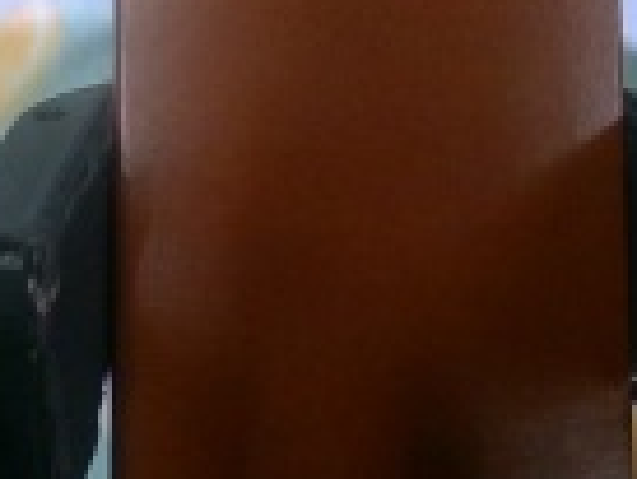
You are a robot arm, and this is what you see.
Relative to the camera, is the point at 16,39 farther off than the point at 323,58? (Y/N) Y
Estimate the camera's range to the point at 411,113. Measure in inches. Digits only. 3.3
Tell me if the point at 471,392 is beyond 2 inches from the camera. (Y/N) Y
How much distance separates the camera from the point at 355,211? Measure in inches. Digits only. 3.3
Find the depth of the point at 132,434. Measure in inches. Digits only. 3.3
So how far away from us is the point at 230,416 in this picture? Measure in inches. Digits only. 3.3
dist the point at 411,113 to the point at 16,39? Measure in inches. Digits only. 6.0
